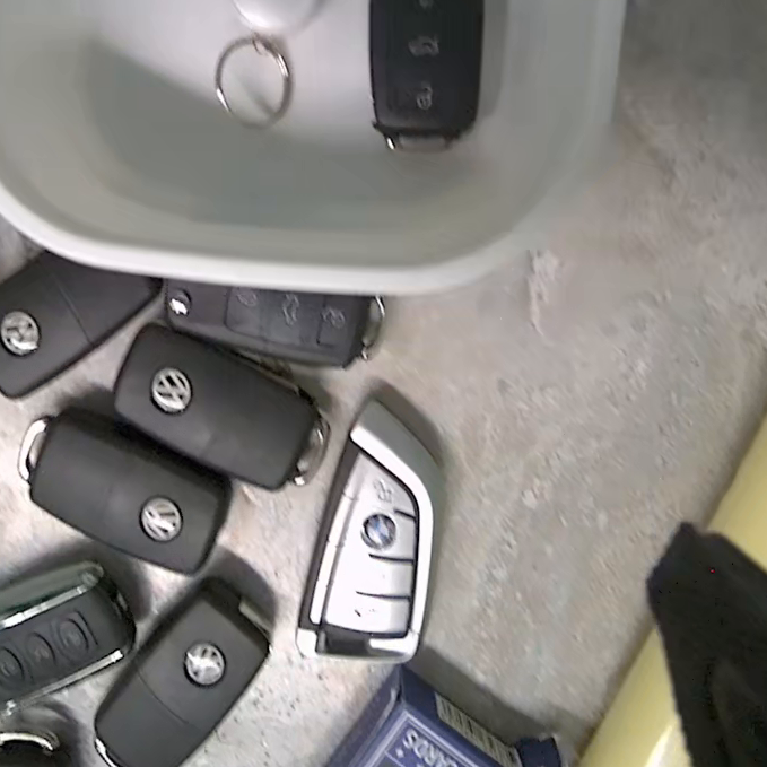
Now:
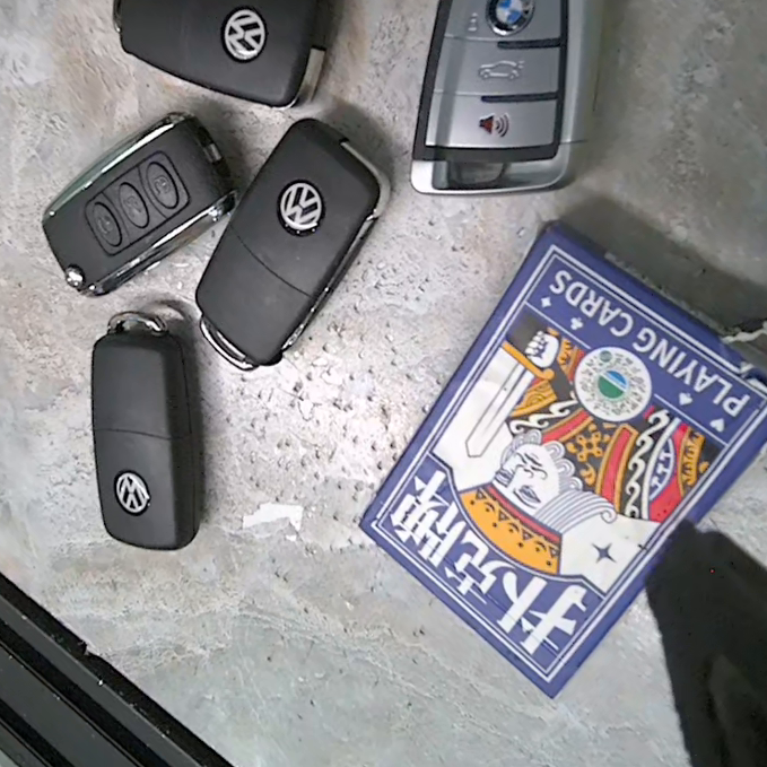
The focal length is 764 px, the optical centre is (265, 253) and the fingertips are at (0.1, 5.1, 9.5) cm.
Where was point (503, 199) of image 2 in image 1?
[364, 658]
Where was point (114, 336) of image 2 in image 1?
[3, 752]
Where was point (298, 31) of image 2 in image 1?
[208, 522]
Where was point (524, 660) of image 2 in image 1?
out of view
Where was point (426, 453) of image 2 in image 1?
out of view
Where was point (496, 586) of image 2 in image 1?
out of view
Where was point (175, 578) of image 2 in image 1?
out of view
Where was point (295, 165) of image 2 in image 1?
[201, 627]
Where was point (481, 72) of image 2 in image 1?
[356, 573]
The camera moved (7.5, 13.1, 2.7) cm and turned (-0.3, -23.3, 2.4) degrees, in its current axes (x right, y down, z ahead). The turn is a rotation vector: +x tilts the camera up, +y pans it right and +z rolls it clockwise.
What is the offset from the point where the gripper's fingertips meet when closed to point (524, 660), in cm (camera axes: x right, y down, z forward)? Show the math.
Match in image 1: out of view, so can't triangulate
Depth ≈ 17.9 cm
Right of the camera ≈ 6.1 cm
Down from the camera ≈ 8.9 cm
From the fingertips = (right, down, depth) − fingertips = (6.1, 8.9, 17.9) − (0.1, 5.1, 9.5) = (6.0, 3.8, 8.4) cm
Between the fingers? no
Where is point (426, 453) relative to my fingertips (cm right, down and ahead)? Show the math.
Match in image 1: out of view, so can't triangulate
Depth ≈ 18.8 cm
Right of the camera ≈ 4.0 cm
Down from the camera ≈ 4.6 cm
From the fingertips = (right, down, depth) − fingertips = (4.0, 4.6, 18.8) − (0.1, 5.1, 9.5) = (3.9, -0.5, 9.3) cm
Between the fingers? no
